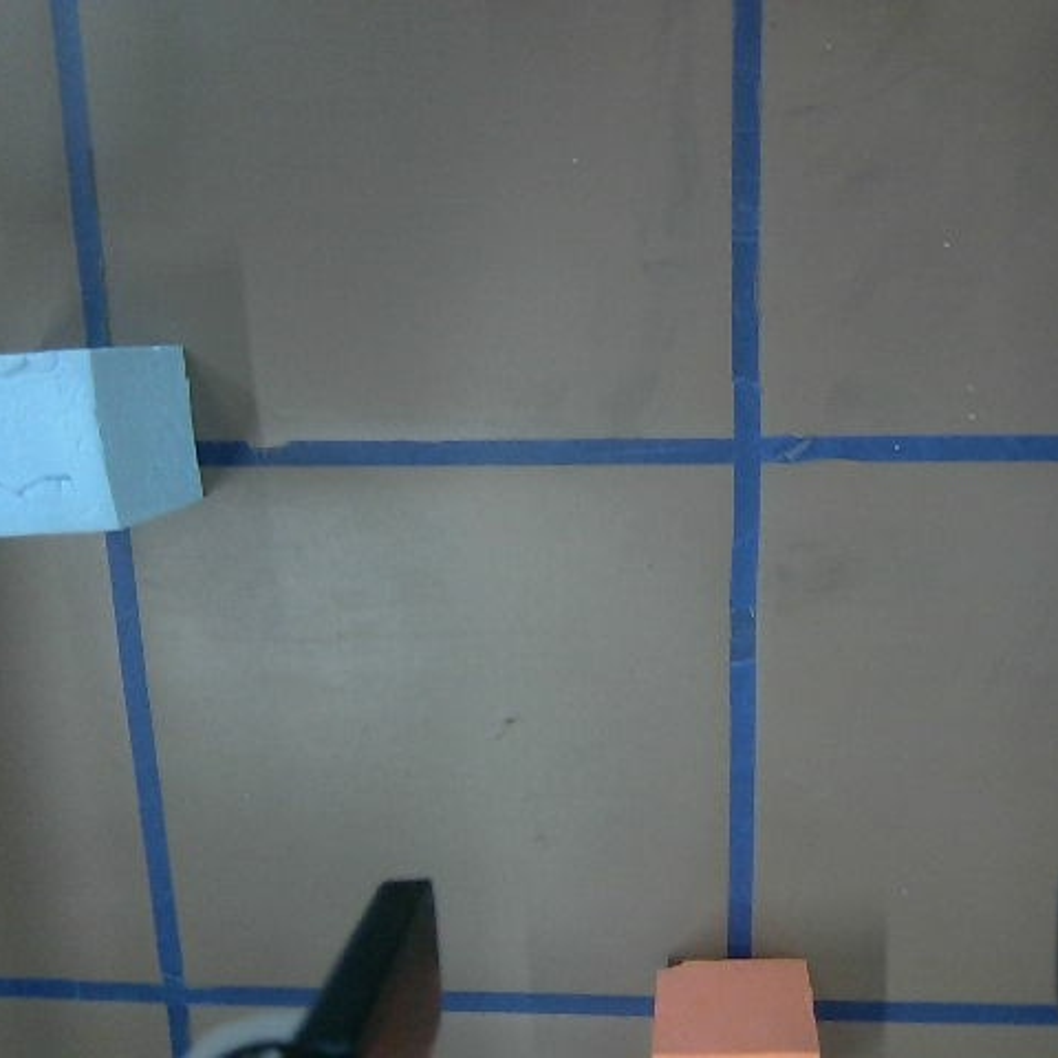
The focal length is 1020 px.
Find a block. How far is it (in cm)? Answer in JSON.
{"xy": [76, 441], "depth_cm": 33.3}
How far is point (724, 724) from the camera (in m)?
0.406
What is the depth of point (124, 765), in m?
0.422
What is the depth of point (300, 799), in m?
0.421
